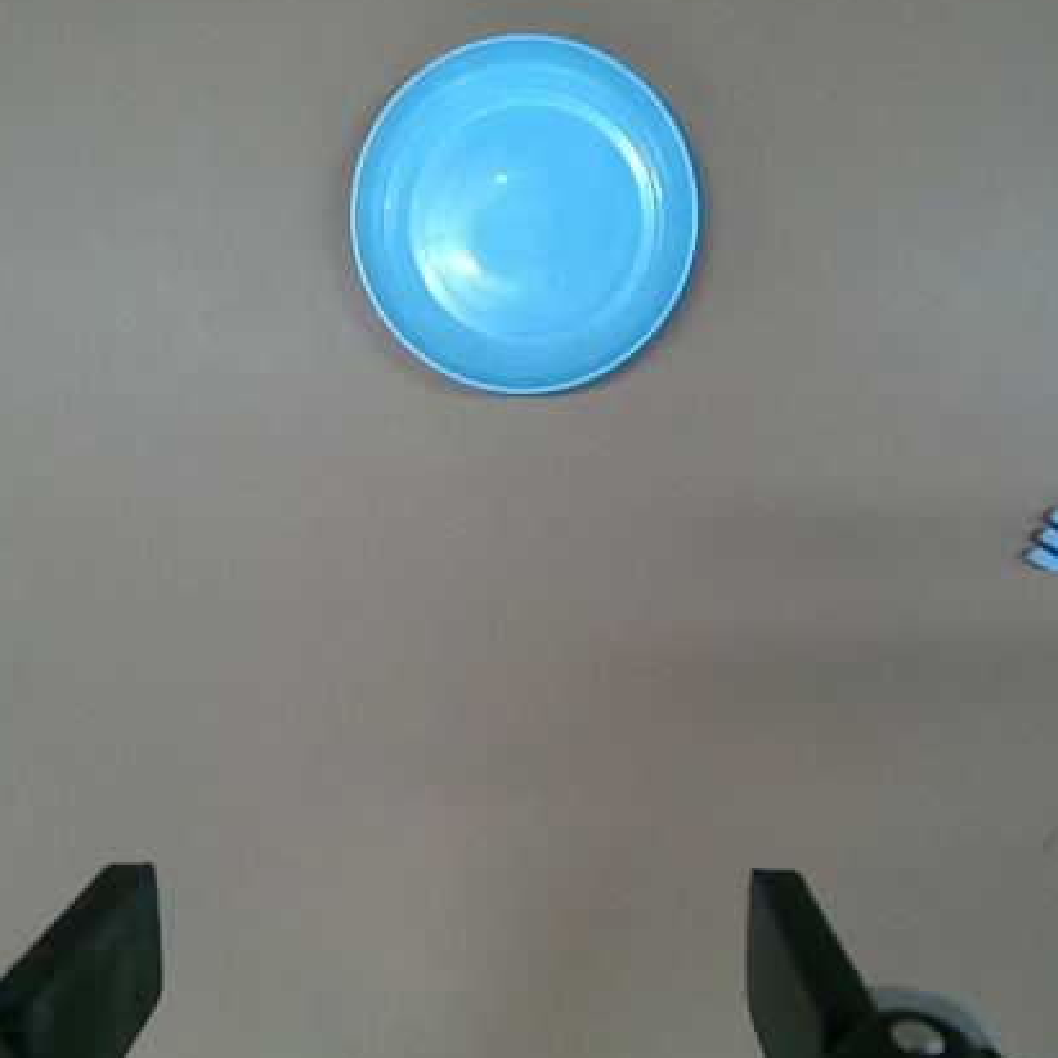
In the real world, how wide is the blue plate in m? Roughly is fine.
0.20 m
